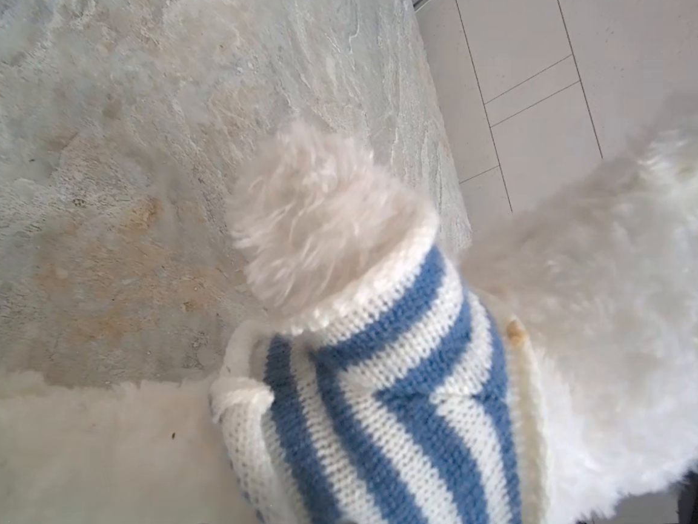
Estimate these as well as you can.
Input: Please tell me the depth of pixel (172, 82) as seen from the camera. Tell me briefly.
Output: Approximately 289 mm.
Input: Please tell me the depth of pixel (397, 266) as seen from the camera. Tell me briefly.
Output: Approximately 92 mm.
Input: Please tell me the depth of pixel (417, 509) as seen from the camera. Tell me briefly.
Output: Approximately 90 mm.
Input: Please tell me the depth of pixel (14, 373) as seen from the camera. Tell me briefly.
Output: Approximately 161 mm.
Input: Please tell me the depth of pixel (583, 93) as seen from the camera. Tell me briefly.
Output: Approximately 679 mm.
